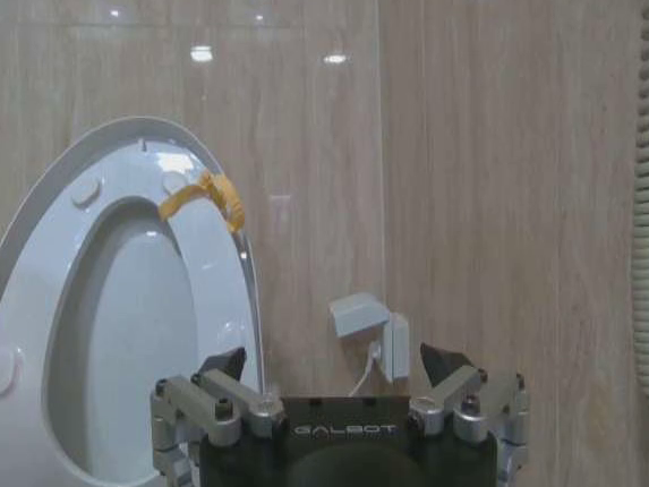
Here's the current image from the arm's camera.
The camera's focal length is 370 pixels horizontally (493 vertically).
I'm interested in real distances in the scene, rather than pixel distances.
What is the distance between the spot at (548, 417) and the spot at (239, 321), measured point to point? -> around 15.0 inches
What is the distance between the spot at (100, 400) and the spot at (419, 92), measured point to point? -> around 25.8 inches
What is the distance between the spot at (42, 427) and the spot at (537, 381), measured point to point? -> around 24.0 inches
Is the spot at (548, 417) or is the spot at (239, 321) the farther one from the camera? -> the spot at (239, 321)
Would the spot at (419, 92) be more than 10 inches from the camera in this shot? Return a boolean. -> true
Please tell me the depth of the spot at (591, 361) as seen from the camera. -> around 13.0 inches
